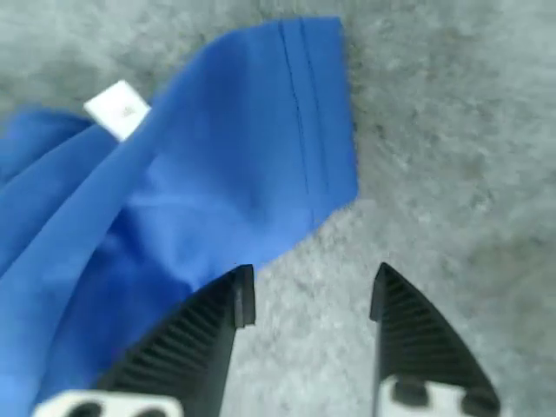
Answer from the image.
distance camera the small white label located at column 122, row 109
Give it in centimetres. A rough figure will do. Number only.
12
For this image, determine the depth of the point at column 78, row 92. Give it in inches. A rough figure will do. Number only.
6
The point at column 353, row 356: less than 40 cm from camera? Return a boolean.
True
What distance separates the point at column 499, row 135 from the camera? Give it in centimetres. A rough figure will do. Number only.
14
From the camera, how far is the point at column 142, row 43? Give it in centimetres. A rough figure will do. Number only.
14
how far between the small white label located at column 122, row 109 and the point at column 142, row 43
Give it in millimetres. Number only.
30
